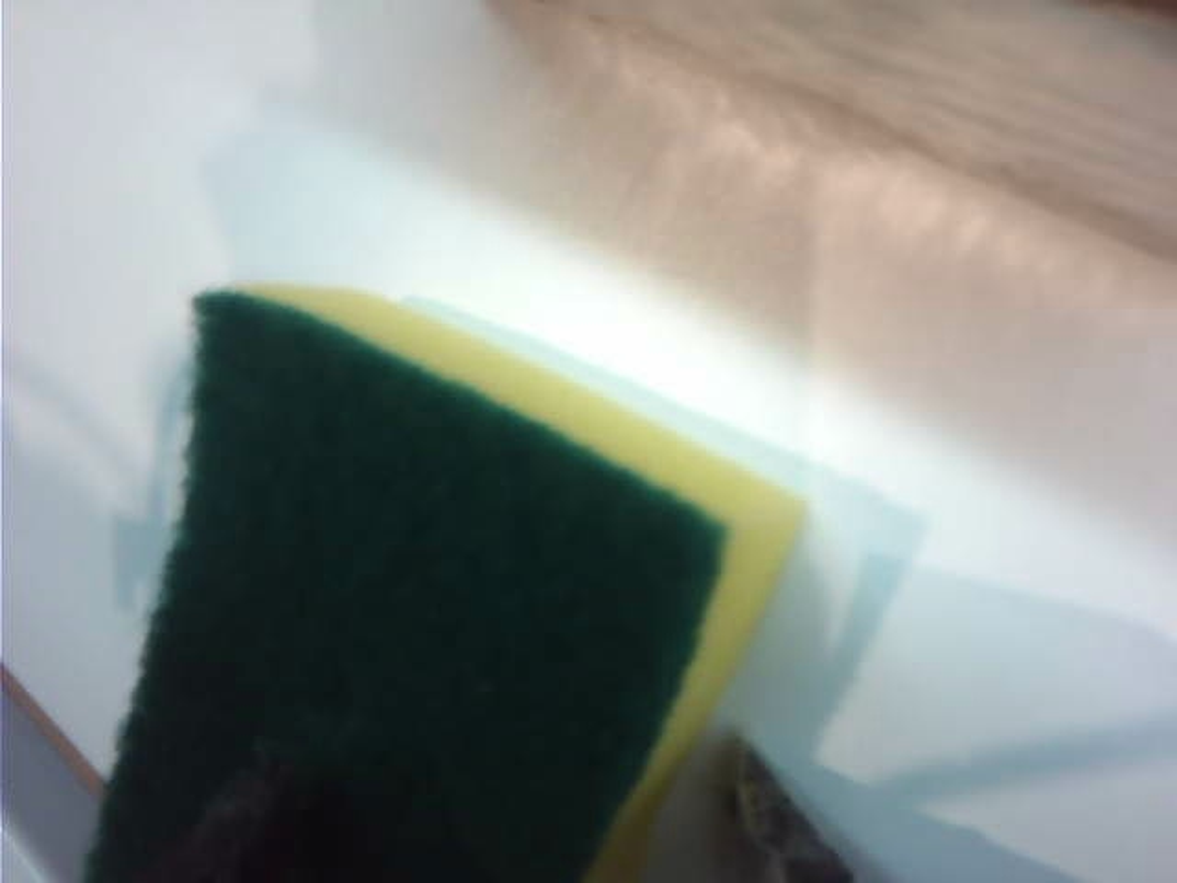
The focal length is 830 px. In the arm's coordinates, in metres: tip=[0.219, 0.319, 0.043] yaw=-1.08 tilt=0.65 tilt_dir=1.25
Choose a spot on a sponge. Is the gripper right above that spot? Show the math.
Sponge: pixel (464, 596)
Where the gripper would land: (521, 764)
Error right in the picture ≈ -0.003 m
Error up in the picture ≈ 0.020 m
Picture right, in the arm's axes = (cos(yaw), sin(yaw)) = (cos(-1.08), sin(-1.08)) = (0.471, -0.882)
Picture up, in the arm's axes = (-sin(yaw), cos(yaw)) = (0.882, 0.471)
Move = error right × picture right + error up × picture up = -0.003 × (0.471, -0.882) + 0.020 × (0.882, 0.471) = (0.016, 0.012) m
Goal = tip + move = (0.219, 0.319) + (0.016, 0.012) = (0.235, 0.331) m
Length of the move = √(0.016² + 0.012²) = 0.02000 m
Lined up (within 0.02 m)? 0.02000 ≥ 0.02, so no
